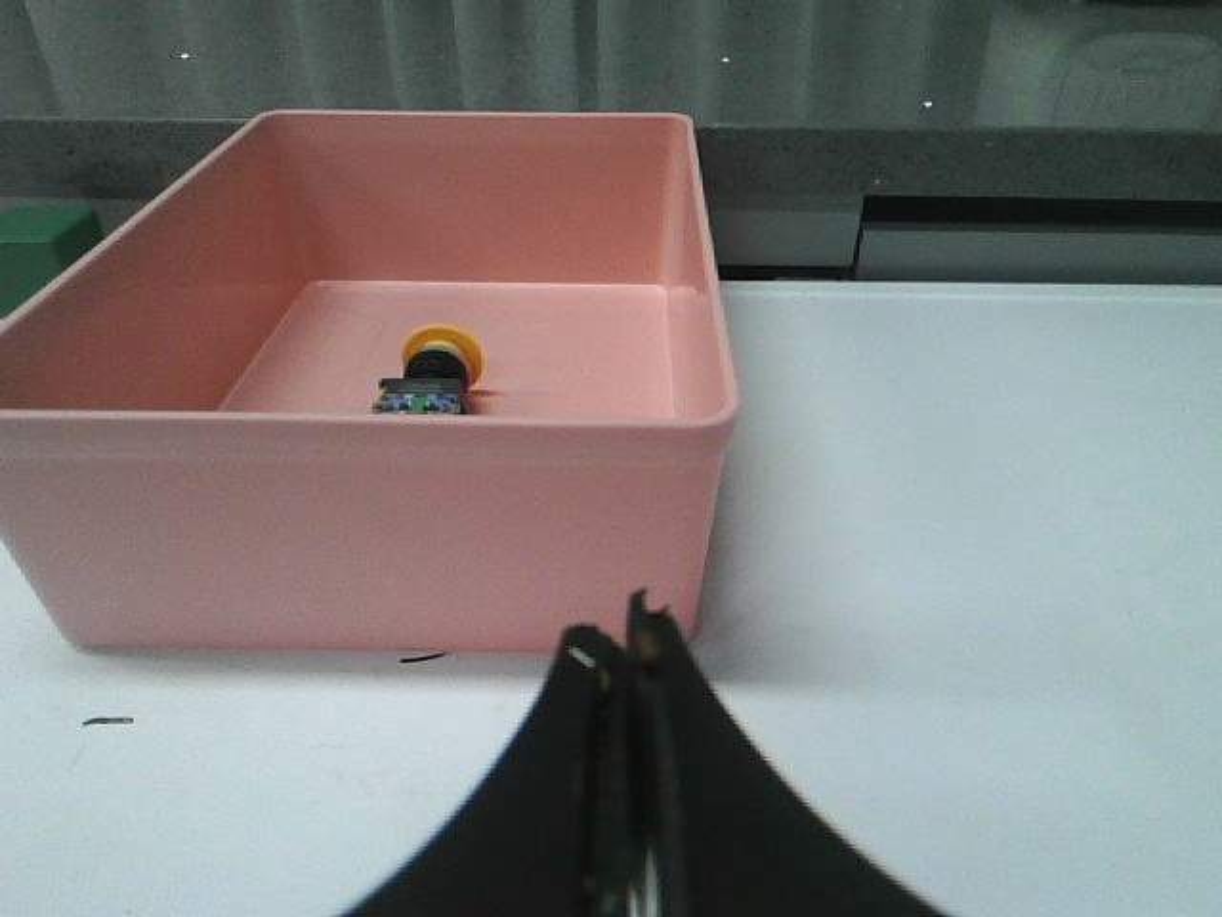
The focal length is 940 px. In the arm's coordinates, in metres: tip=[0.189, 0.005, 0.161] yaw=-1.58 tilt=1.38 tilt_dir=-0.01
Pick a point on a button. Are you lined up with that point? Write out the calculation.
Button: at (434, 373)
Spot straight below the gripper: below the image
Offset right in the image ≈ -0.084 m
Offset up in the image ≈ 0.295 m
Image right, in the arm's axes = (cos(yaw), sin(yaw)) = (cos(-1.58), sin(-1.58)) = (-0.009, -1.000)
Image up, in the arm's axes = (-sin(yaw), cos(yaw)) = (1.000, -0.009)
Move = offset right × image right + offset up × image up = -0.084 × (-0.009, -1.000) + 0.295 × (1.000, -0.009) = (0.296, 0.081) m
New position = tip + move = (0.189, 0.005) + (0.296, 0.081) = (0.485, 0.086) m
Length of the move = √(0.296² + 0.081²) = 0.307 m
Lined up (within 0.02 m)? 0.307 ≥ 0.02, so no
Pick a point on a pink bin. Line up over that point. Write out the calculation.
Pink bin: at (365, 537)
Spot straight below the gripper: below the image
Offset right in the image ≈ -0.080 m
Offset up in the image ≈ 0.149 m
Image right, in the arm's axes = (cos(yaw), sin(yaw)) = (cos(-1.58), sin(-1.58)) = (-0.009, -1.000)
Image up, in the arm's axes = (-sin(yaw), cos(yaw)) = (1.000, -0.009)
Move = offset right × image right + offset up × image up = -0.080 × (-0.009, -1.000) + 0.149 × (1.000, -0.009) = (0.150, 0.079) m
New position = tip + move = (0.189, 0.005) + (0.150, 0.079) = (0.339, 0.084) m
Length of the move = √(0.150² + 0.079²) = 0.170 m
Already lined up (within 0.02 m)? 0.170 ≥ 0.02, so no
